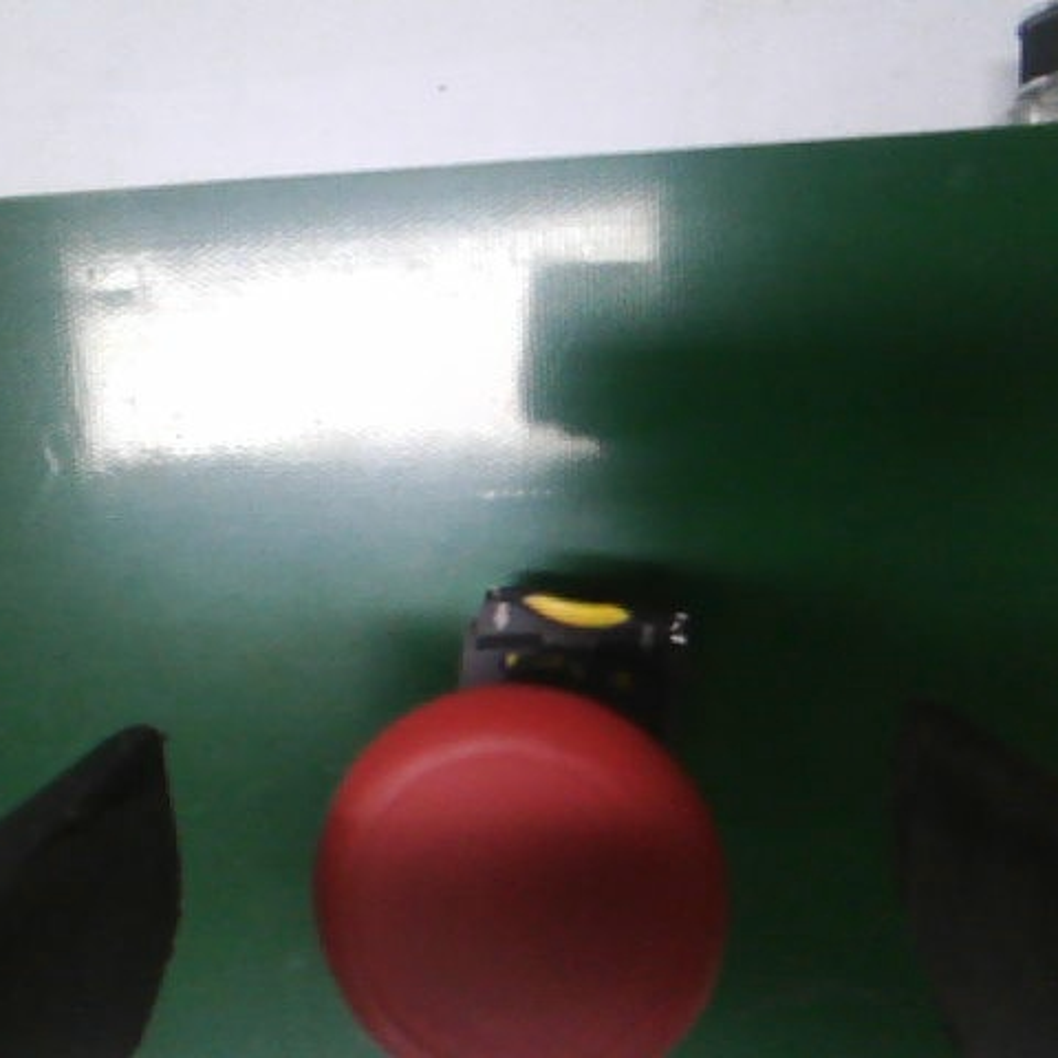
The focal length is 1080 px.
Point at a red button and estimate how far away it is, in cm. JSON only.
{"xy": [521, 860], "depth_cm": 11.5}
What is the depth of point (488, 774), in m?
0.116
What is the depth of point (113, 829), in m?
0.098
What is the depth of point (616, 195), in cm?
16.8
